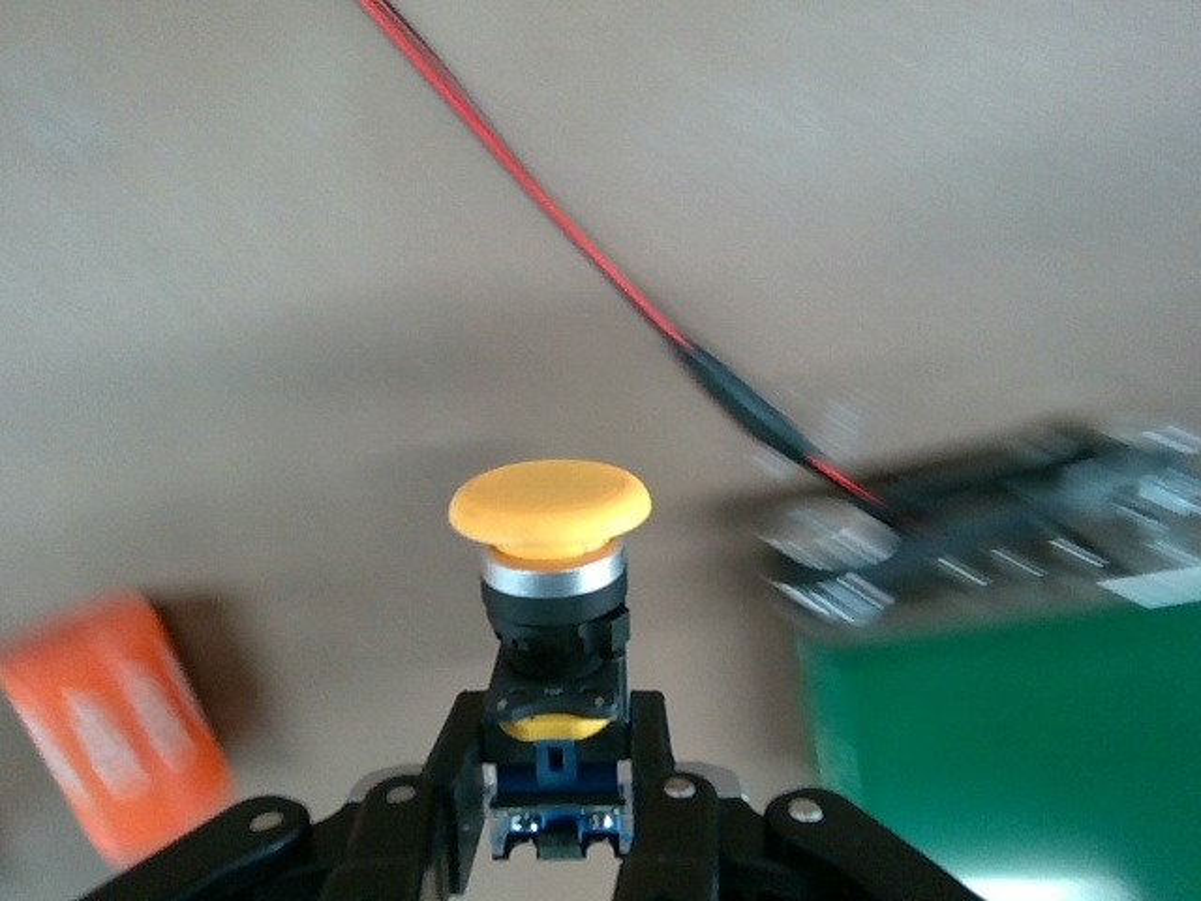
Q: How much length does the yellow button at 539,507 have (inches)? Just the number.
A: 1.5
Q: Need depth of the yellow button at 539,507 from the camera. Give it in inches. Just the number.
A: 5.3
